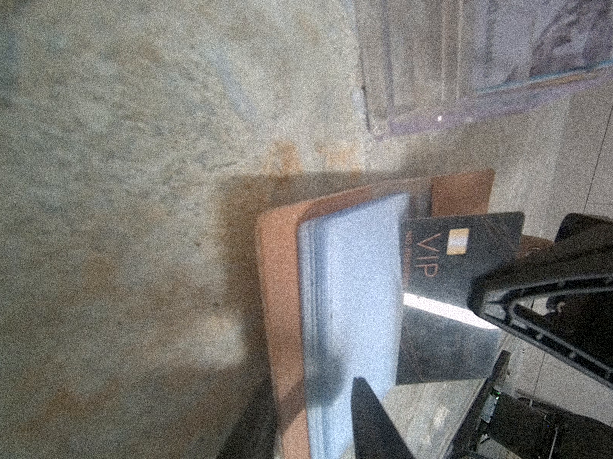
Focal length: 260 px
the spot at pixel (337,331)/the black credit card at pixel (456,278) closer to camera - the spot at pixel (337,331)
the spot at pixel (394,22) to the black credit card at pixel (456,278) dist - 10.2cm
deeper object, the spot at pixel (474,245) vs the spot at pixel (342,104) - the spot at pixel (474,245)
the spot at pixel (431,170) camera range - 14.1cm
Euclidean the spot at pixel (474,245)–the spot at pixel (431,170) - 4.8cm
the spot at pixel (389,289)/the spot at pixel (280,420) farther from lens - the spot at pixel (389,289)
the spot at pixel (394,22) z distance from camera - 9.7cm
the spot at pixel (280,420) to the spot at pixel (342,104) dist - 10.1cm
